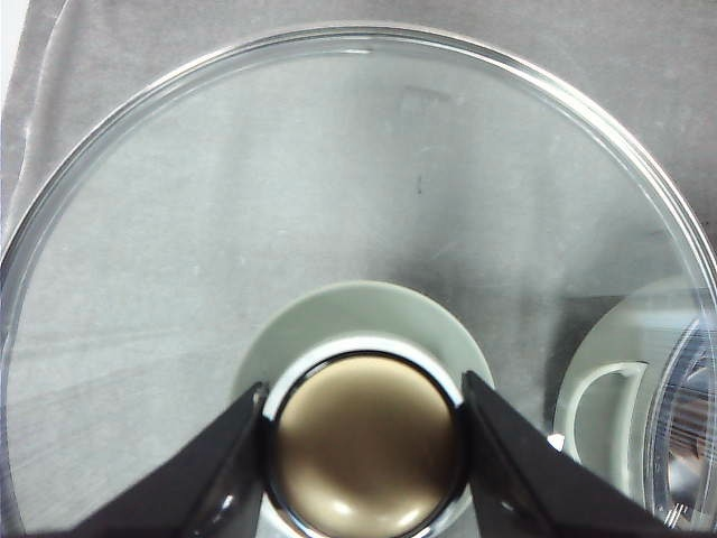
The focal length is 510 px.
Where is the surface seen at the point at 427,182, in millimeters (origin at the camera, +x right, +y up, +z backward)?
(46, 73, -428)

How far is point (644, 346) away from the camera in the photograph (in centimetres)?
29.5

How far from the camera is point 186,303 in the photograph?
408 millimetres

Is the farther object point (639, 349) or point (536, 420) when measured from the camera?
point (536, 420)

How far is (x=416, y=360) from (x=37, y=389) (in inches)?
15.65

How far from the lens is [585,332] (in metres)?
0.41

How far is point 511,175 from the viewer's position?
0.43 m

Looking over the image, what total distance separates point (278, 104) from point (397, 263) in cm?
17.3

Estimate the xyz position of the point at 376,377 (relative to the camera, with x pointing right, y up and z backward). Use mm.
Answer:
(1, -23, -108)

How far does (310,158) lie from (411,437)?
355 millimetres

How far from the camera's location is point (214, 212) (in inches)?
16.65

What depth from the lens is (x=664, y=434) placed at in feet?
0.85

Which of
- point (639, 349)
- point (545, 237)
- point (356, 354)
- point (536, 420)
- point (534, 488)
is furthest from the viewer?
point (545, 237)

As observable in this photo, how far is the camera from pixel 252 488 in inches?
3.67

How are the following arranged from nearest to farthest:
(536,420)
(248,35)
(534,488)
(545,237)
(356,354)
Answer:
(534,488), (356,354), (536,420), (545,237), (248,35)

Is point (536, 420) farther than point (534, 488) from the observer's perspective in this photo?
Yes

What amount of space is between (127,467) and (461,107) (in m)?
0.39

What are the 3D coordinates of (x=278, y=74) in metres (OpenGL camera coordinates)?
(-0.083, 0.169, -0.447)

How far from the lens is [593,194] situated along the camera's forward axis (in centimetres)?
42.6

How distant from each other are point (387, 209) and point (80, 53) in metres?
0.30

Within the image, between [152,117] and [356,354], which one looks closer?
[356,354]

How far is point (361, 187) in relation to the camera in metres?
0.43

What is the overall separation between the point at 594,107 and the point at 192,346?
338 mm
